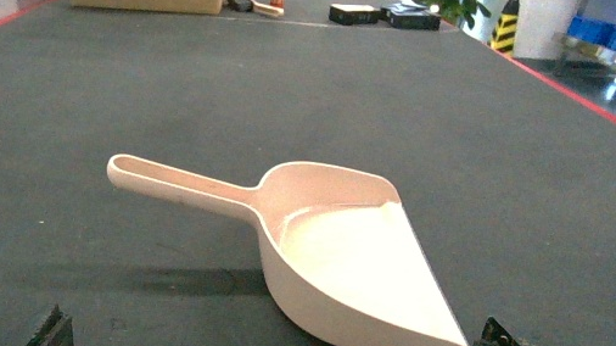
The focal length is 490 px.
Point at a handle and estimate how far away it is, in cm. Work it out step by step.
Location: (133, 173)
Edges: (107, 166), (250, 205)
Size in the image = sqrt((250 - 107)**2 + (205 - 166)**2) = 148 px
Physical size ~ 11.8 cm
Distance = focal length * physical size / size in the image = 490 * 11.8 / 148 = 39.1 cm
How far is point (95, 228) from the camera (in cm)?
46.8
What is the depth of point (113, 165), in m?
0.388
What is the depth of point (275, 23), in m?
1.475
